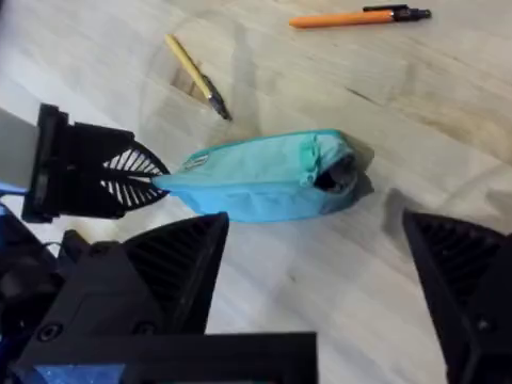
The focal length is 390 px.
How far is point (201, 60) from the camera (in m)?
0.484
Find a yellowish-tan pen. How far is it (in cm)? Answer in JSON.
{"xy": [201, 79], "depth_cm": 47.6}
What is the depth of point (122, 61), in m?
0.552
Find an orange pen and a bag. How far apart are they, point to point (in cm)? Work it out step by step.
Orange pen: pixel (368, 16), depth ≈ 37.2 cm
Bag: pixel (274, 177), depth ≈ 33.9 cm
Offset across the image ≈ 17.7 cm
Depth offset = 37.2 − 33.9 = 3.3 cm
Distance = √(offset across the image² + depth offset²) = √(17.7² + 3.3²) = 18.0 cm
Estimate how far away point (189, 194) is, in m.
0.387
